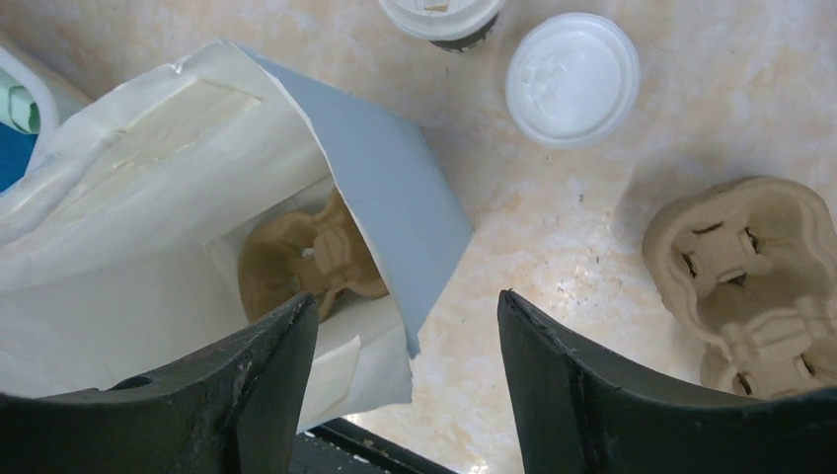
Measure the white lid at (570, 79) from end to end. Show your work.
Real span ≈ 9.3 cm
Edges: (526, 35), (617, 126)
Span in the image = √((617 − 526)² + (126 − 35)²) = 129 px
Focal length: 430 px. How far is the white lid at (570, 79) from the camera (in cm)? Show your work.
Depth = focal length × real span ÷ span in the image = 430 × 9.3 ÷ 129 = 31.0 cm
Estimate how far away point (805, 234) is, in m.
0.275
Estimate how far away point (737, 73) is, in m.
0.325
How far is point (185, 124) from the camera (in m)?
0.176
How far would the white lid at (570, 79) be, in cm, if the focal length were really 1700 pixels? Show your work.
Depth = focal length × real span ÷ span in the image = 1700 × 9.3 ÷ 129 = 122.6 cm
